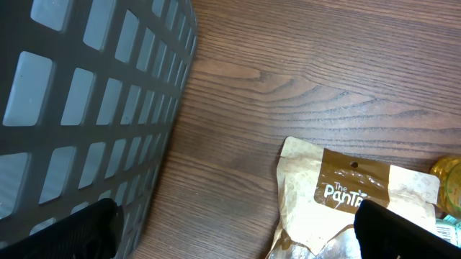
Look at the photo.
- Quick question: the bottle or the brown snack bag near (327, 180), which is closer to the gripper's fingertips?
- The brown snack bag
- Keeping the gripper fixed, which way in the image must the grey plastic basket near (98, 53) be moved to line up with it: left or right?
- Right
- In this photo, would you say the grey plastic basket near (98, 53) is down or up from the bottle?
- Up
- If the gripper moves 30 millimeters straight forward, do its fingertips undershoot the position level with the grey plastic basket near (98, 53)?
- Yep
